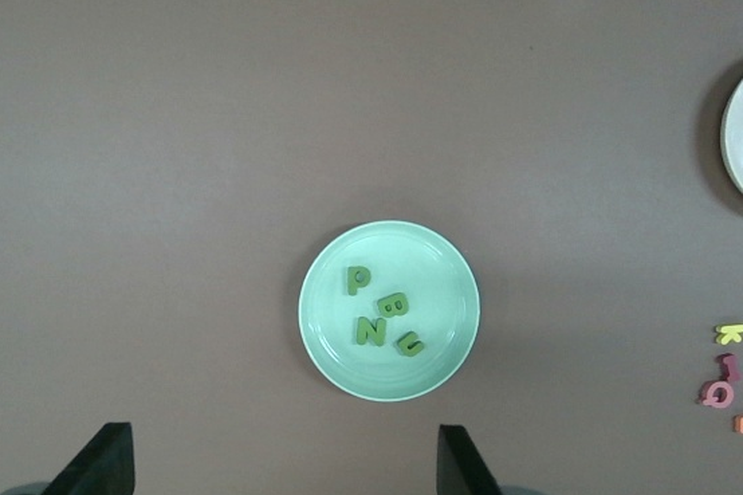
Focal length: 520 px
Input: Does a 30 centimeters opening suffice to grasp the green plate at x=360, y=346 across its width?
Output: Yes.
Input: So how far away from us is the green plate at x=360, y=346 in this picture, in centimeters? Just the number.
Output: 59.4
